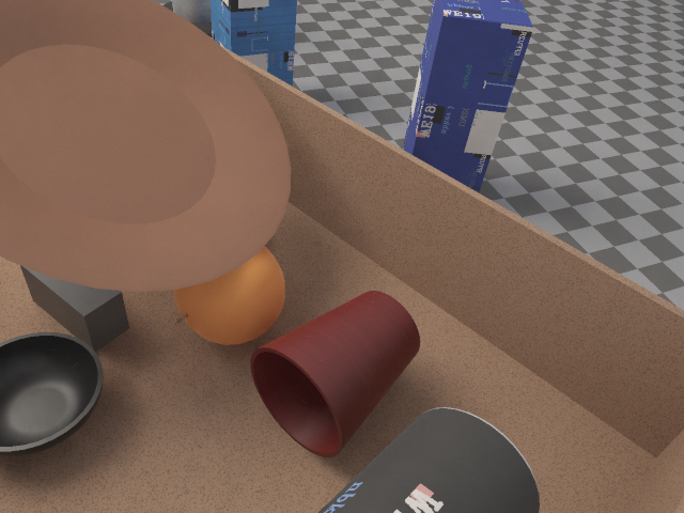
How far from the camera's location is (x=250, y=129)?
1.574ft

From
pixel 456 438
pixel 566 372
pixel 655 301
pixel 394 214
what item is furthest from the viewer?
pixel 394 214

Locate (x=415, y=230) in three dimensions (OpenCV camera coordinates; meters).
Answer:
(0.059, -0.021, 0.481)

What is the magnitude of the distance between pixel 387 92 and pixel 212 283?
464 mm

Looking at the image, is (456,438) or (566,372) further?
(566,372)

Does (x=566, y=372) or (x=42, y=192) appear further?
(x=566, y=372)

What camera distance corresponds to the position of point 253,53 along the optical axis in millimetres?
631

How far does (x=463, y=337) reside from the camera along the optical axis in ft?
1.583

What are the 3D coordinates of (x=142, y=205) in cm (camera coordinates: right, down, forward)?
(-13.4, -3.4, 40.1)

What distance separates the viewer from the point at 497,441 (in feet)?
0.904

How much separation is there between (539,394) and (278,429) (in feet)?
0.646

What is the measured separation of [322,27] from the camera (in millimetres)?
900

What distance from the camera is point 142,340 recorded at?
0.447 meters

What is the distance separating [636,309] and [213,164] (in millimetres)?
311

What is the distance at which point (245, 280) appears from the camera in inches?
15.82

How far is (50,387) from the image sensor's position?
406 millimetres

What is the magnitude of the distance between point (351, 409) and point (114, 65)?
1.008 ft

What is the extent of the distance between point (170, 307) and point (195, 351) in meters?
0.049

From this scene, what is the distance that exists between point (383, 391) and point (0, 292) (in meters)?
0.309

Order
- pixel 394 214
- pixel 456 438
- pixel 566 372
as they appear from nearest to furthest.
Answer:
pixel 456 438 → pixel 566 372 → pixel 394 214

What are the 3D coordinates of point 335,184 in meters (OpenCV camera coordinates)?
(-0.006, -0.063, 0.523)

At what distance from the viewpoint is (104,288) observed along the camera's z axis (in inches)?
13.44

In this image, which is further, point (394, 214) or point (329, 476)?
point (394, 214)
